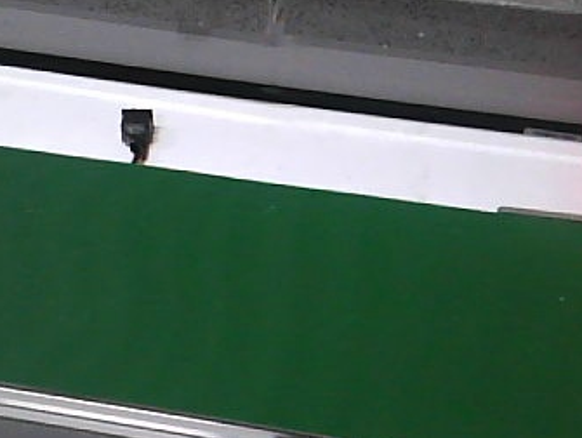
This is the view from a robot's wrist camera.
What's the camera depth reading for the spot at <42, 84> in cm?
62.7cm.

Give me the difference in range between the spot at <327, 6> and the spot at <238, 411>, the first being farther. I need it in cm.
22.5cm.

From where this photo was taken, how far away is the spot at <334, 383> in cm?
34.4cm.

